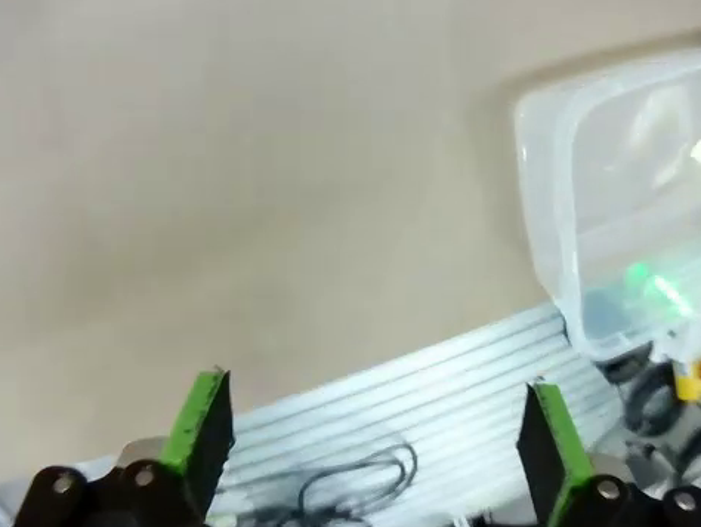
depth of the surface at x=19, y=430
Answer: 406 millimeters
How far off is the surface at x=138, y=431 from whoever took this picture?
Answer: 432 millimeters
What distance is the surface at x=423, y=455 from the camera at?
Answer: 719 millimeters
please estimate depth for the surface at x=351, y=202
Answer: 388 millimeters
